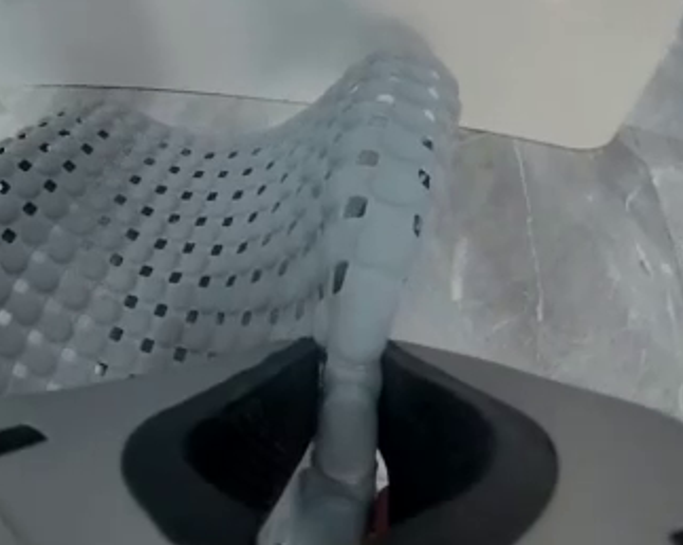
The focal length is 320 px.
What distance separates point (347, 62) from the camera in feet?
0.89

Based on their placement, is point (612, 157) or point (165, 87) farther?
point (165, 87)

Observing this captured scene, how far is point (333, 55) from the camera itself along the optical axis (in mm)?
267

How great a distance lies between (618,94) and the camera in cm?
21.2

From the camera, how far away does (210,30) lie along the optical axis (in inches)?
10.60

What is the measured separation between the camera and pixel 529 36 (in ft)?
0.64

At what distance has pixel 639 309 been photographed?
0.22m

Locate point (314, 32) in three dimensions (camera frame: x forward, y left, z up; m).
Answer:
(0.248, 0.029, 0.225)

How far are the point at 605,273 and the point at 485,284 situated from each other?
0.11 m

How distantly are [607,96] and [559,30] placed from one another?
0.298 ft

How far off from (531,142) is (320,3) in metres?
0.26

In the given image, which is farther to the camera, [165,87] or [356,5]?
[165,87]

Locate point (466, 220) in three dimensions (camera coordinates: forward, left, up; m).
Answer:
(0.268, -0.110, 0.042)

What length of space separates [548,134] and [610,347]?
0.712 ft

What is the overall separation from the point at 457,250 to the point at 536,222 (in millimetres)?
81

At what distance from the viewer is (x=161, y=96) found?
384mm

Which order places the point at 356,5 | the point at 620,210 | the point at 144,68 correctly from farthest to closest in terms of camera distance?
the point at 144,68, the point at 620,210, the point at 356,5

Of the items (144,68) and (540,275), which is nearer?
(540,275)

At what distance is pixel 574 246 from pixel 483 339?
0.397 feet

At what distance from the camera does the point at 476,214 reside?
10.58 inches

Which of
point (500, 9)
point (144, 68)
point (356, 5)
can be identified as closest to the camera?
point (500, 9)

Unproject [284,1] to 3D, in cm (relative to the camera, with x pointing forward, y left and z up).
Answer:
(22.2, 5.6, 24.3)

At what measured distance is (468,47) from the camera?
0.22 meters
